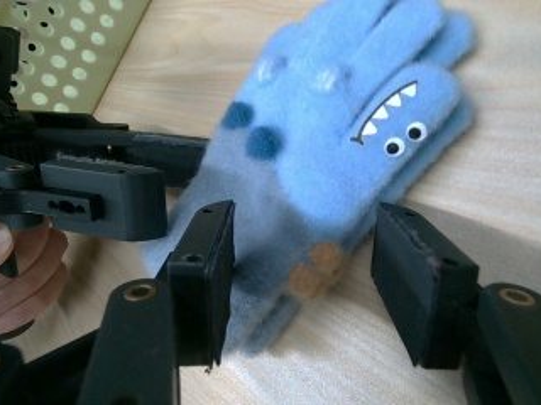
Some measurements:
Estimate the true distance between the point at (26, 154) and the point at (521, 85).
Answer:
Somewhere around 7.5 inches.
quick q: the point at (200, 156) farther from cam than the point at (366, 139)? Reply YES or NO.
Answer:
YES
Could you estimate how far the point at (521, 85) is from the camera?
Answer:
That's 4.0 inches.
Give me the difference in range between the point at (303, 37) and the point at (475, 284), the first being farther.
Answer:
Depth difference is 2.9 inches.
Checking: how far is the point at (303, 37) from the point at (366, 139)?
Answer:
It comes to 2.2 inches.
Does the camera see the point at (26, 154) at a greater distance than the point at (355, 225)? Reply YES or NO.
Answer:
YES
How far would I have to move to get from the point at (475, 284) to the point at (355, 225) in a straight line?
Answer:
Straight line: 1.8 inches.
